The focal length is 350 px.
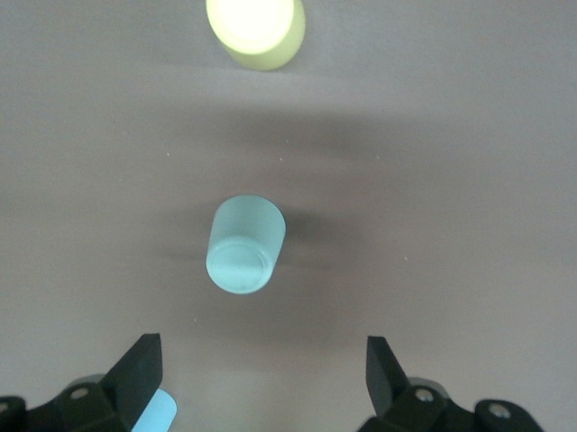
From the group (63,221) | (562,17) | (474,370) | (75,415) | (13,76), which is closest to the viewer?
(75,415)

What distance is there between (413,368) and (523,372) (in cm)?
13.9

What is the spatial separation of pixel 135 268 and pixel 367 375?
0.323 m

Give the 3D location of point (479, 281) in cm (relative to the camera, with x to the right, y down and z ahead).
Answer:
(21.1, 7.2, 38.8)

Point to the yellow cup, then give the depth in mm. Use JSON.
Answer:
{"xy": [256, 31], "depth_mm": 226}

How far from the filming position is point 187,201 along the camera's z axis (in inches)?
14.18

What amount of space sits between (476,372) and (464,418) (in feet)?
1.345

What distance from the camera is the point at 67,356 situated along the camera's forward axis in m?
0.443

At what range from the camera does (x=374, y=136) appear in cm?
33.1

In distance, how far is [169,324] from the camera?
1.380ft

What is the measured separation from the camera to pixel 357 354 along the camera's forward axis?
17.02 inches

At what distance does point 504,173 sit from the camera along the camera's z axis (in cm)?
34.1

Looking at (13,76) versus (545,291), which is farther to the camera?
(545,291)

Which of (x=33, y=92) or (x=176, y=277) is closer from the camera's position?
(x=33, y=92)

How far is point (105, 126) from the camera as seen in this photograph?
1.090 feet

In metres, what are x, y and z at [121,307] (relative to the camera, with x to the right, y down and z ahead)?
(-0.202, 0.107, 0.412)

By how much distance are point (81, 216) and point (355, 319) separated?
0.327 meters

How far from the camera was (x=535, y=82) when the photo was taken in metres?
0.309
